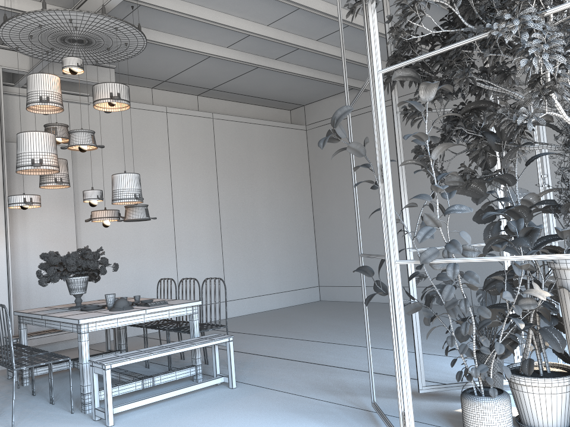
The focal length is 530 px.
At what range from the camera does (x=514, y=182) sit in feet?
11.4

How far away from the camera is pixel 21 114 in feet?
25.0

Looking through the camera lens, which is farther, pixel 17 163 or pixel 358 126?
pixel 358 126

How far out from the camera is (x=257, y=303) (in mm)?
10283

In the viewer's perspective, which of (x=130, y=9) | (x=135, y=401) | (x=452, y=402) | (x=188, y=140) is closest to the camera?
(x=452, y=402)

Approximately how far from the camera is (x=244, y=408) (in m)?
4.22

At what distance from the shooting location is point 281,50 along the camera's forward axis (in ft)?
27.1

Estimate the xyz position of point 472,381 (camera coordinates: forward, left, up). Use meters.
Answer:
(3.29, -1.17, -1.05)

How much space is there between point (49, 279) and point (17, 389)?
4.21 feet

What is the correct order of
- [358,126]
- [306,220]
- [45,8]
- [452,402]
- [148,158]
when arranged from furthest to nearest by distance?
[306,220] → [358,126] → [148,158] → [45,8] → [452,402]

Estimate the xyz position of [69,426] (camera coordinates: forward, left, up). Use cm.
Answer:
(413, 169, -167)

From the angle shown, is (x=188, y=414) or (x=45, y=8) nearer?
(x=188, y=414)

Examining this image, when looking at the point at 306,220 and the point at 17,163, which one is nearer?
the point at 17,163

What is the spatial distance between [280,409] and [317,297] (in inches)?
288

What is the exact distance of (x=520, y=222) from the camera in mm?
3072

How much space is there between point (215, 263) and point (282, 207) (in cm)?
206

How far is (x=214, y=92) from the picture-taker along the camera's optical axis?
33.5 ft

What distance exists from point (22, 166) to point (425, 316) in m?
4.13

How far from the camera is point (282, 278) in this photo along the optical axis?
425 inches

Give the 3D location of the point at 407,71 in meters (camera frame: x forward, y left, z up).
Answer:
(2.80, -0.65, 0.75)

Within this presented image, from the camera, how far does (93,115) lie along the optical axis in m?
8.36

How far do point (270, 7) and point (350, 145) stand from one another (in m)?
4.16

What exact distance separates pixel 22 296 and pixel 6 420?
10.4 ft
